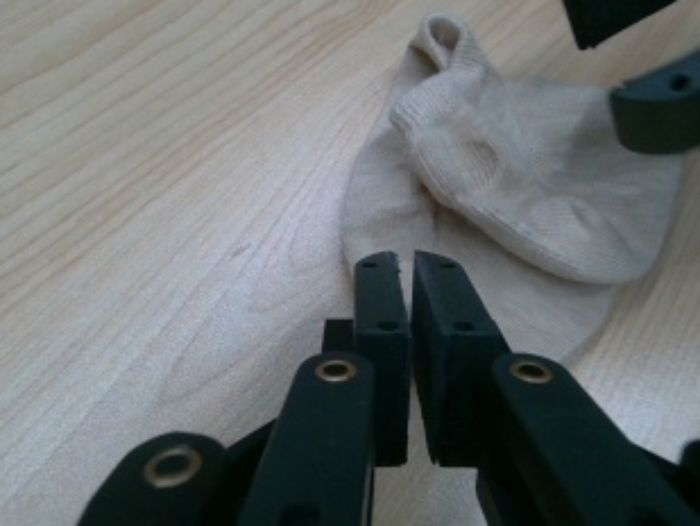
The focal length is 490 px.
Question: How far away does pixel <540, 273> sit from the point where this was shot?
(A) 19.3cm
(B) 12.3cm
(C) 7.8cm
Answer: (B) 12.3cm

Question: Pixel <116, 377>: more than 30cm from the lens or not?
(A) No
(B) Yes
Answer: (A) No

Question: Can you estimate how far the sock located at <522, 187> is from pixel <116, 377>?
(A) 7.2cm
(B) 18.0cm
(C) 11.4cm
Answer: (C) 11.4cm

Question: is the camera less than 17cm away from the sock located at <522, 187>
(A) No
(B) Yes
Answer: (B) Yes

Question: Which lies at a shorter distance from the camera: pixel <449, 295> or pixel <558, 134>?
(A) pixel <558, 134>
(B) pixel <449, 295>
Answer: (B) pixel <449, 295>

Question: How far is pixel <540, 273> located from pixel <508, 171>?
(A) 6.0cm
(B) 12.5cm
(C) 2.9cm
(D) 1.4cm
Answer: (C) 2.9cm

